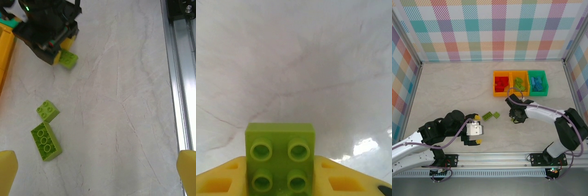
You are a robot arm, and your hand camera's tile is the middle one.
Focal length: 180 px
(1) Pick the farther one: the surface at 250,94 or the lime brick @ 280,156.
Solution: The surface at 250,94, it's more distant.
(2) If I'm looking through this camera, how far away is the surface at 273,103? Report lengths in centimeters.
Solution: Its depth is about 11.5 cm.
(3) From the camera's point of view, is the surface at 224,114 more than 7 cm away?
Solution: Yes
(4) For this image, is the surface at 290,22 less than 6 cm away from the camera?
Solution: No
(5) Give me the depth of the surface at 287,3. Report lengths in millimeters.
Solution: It's roughly 104 mm from the lens.
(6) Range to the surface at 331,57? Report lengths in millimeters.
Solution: Its depth is about 107 mm.
